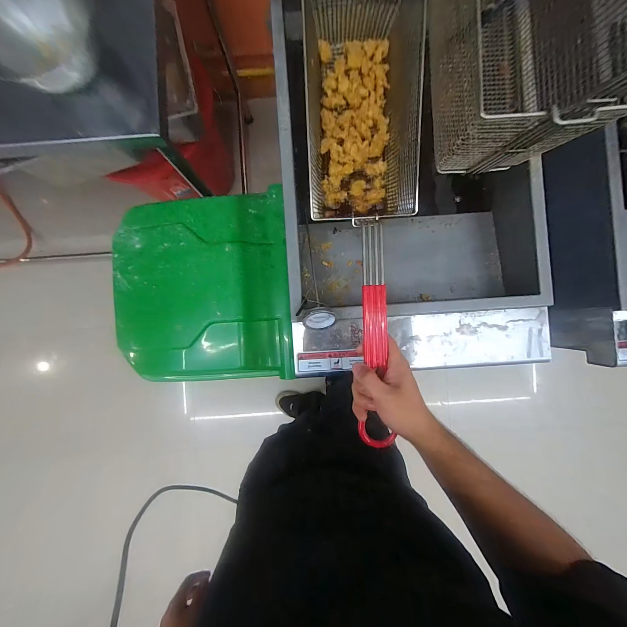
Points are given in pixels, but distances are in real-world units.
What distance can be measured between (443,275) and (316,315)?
0.260 m

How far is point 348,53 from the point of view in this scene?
0.468 m

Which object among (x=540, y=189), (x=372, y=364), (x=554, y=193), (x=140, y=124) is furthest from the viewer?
(x=140, y=124)

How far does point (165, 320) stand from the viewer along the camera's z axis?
1.755 feet

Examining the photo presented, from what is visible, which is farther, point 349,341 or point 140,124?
point 140,124

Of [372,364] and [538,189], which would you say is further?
[538,189]

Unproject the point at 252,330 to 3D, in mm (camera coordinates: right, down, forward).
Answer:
(-119, 33, 531)

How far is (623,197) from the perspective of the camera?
1.285 feet

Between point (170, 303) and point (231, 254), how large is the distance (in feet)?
0.509

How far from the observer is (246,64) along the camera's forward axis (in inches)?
43.63

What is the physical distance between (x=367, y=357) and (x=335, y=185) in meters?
0.342

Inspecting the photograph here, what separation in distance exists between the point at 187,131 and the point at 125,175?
0.753 ft

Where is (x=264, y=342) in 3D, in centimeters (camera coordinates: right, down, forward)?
(-9.5, 5.6, 52.7)

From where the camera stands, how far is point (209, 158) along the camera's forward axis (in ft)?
3.305

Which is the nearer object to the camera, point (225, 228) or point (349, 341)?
point (349, 341)

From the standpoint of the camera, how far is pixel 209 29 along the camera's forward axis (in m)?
0.903

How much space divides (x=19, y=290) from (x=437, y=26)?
1.648 meters

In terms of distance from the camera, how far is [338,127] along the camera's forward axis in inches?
19.70

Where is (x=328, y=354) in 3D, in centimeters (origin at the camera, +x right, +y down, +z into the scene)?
(2.3, 6.4, 41.5)

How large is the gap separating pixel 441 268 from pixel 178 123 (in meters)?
0.826

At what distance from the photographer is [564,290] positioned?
1.557 feet

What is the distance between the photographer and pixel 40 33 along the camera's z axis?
424 millimetres

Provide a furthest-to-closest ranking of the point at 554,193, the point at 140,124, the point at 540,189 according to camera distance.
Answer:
the point at 140,124
the point at 554,193
the point at 540,189
